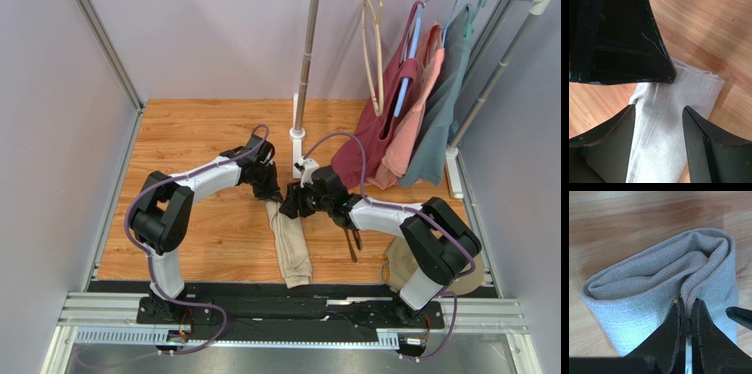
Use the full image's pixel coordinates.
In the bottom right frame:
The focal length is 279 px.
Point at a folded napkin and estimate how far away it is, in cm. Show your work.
Pixel: (664, 281)
Edges: (584, 300), (736, 283)
Span in pixels = √((736 - 584)² + (300 - 283)²) = 153 px
Real span ≈ 8.9 cm
Distance from the camera = focal length · real span / span in pixels = 279 · 8.9 / 153 = 16.2 cm
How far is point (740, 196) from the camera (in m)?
0.18
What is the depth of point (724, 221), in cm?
18.5
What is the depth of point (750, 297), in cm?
25.0
